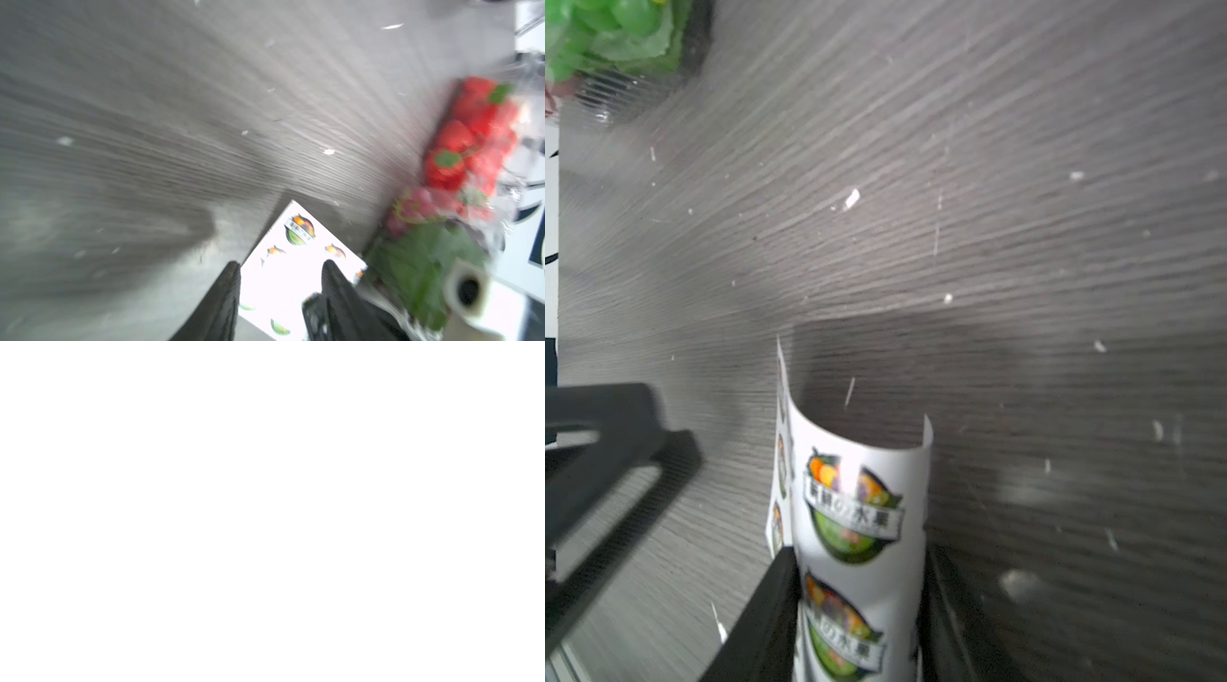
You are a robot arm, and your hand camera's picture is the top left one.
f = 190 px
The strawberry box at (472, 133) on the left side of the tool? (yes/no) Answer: No.
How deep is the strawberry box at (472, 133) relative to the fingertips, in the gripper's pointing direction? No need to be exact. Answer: 16 centimetres.
